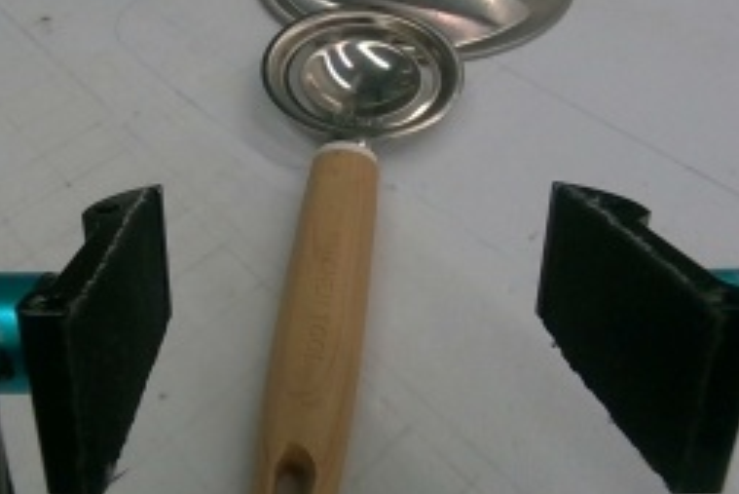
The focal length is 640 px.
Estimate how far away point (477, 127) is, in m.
0.230
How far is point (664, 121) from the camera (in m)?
0.227
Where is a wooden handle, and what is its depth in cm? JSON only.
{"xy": [316, 343], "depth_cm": 16.0}
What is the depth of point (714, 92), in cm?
23.5
